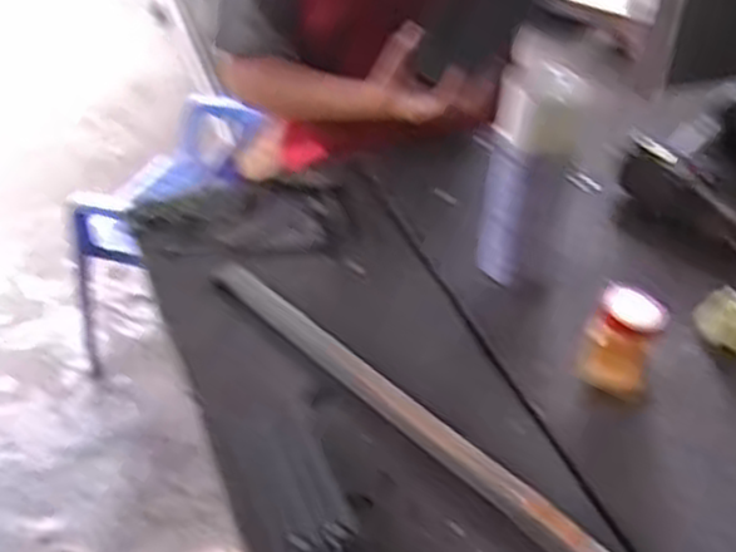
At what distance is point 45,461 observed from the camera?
6.823ft

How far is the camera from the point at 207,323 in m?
0.851

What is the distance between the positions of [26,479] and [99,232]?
54.0 cm

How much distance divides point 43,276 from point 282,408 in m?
2.029

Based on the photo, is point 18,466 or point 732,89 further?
point 18,466

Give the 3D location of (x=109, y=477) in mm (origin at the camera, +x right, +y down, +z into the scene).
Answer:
(-537, 418, 2036)

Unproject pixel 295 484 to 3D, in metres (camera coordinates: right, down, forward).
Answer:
(-0.054, 0.156, 0.728)

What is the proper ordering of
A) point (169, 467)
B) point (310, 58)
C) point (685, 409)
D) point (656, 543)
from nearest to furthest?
1. point (656, 543)
2. point (685, 409)
3. point (310, 58)
4. point (169, 467)

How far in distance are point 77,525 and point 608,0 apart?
188.6 cm

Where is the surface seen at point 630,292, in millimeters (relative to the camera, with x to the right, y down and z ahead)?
(213, 14, 786)

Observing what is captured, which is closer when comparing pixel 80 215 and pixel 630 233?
pixel 630 233

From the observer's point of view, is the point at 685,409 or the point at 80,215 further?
the point at 80,215

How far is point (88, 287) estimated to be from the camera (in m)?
2.329

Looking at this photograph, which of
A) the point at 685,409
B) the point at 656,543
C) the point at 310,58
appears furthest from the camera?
the point at 310,58

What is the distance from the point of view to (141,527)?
6.382 ft

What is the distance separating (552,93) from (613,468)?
0.309 metres

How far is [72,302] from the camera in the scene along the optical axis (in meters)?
2.400

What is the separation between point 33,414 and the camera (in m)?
2.173

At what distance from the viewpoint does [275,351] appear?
0.834 metres

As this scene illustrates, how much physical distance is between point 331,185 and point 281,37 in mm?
225

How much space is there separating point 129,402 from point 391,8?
1519mm

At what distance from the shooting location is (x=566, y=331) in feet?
2.863

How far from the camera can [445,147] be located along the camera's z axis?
1.066 metres
